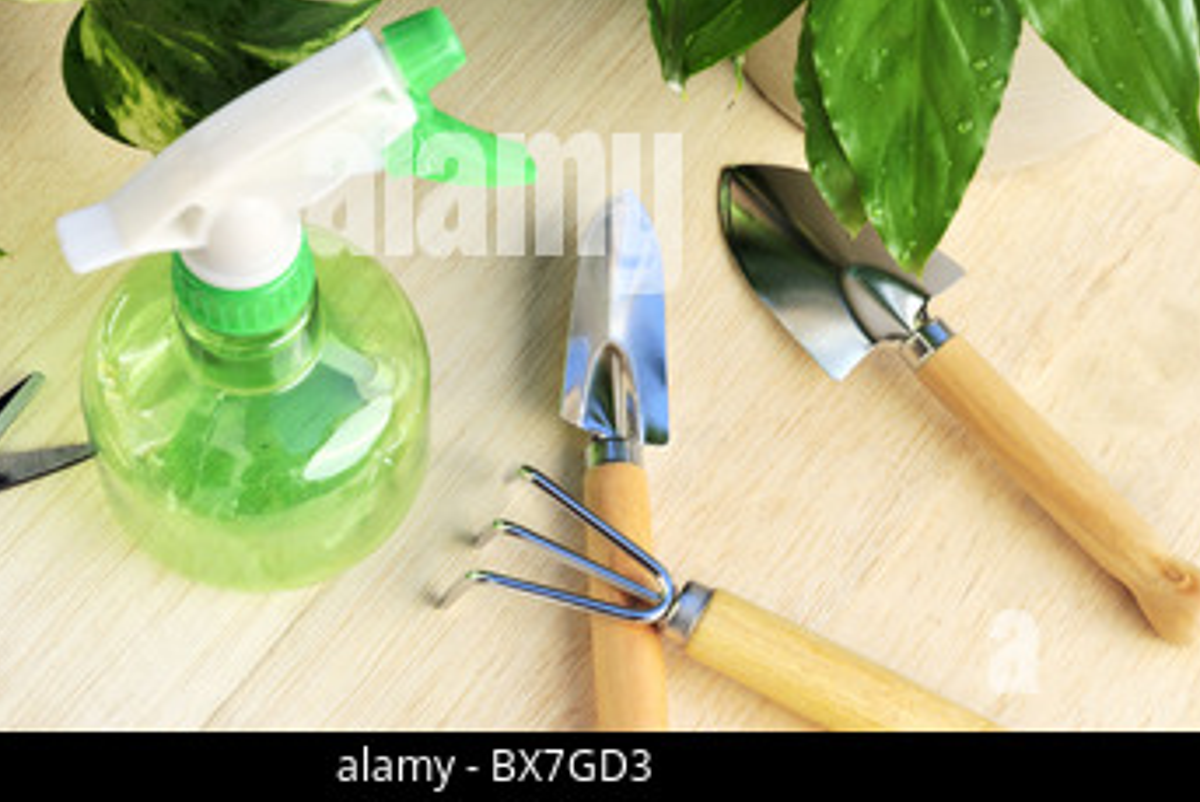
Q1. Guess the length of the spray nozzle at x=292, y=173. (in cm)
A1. 9.5 centimetres

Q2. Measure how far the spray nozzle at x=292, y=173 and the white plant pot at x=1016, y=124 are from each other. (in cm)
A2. 25.4 centimetres

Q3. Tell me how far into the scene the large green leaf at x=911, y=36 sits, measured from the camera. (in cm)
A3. 65.2 centimetres

